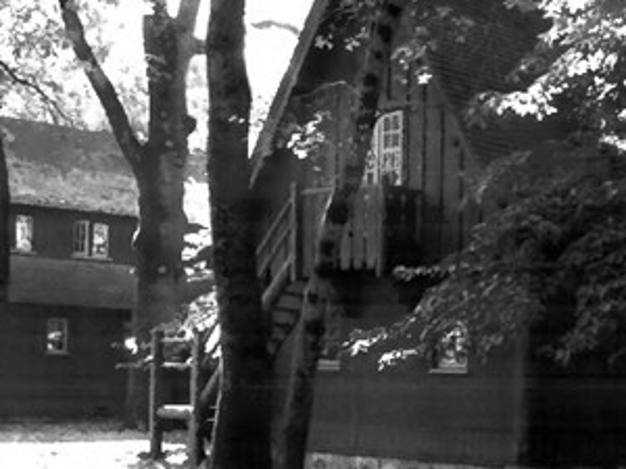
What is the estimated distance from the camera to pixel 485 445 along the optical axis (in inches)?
870

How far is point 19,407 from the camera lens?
39796mm

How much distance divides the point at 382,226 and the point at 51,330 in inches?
825

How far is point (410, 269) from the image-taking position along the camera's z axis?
2074cm

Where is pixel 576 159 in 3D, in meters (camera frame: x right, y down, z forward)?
(3.16, -0.89, 17.85)

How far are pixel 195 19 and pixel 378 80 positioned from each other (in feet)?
48.8

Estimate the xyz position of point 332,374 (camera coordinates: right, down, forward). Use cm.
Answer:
(33, 231, 2512)

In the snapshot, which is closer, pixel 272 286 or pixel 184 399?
pixel 272 286

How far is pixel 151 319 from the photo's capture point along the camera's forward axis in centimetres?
3191

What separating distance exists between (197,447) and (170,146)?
9.41m

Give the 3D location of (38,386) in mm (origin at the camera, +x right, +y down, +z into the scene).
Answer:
(-7160, 3968, 40401)

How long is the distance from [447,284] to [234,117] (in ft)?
13.0

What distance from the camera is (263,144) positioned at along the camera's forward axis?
25839 mm

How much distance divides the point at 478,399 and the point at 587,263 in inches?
217

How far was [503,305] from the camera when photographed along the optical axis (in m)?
17.8

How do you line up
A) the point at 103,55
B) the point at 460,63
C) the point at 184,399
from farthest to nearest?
the point at 184,399 > the point at 103,55 > the point at 460,63

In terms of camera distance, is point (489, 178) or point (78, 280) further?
point (78, 280)

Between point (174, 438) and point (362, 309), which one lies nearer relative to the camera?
point (362, 309)

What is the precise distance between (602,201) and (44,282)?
87.0ft

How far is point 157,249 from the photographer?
31961 mm

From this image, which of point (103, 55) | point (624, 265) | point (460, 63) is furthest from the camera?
point (103, 55)

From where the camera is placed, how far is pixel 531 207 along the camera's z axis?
17494 mm

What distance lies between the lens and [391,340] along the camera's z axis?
74.6 feet
